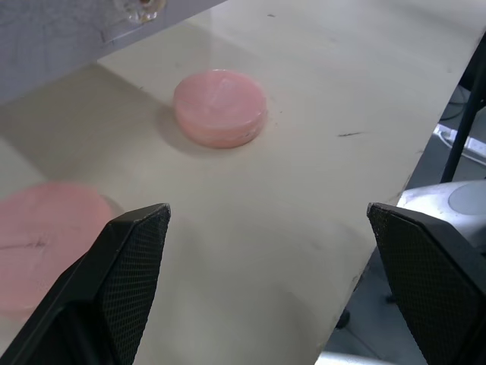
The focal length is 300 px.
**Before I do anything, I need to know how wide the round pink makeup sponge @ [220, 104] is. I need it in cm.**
5.3 cm

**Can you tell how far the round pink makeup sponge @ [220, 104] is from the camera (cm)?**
18.0 cm

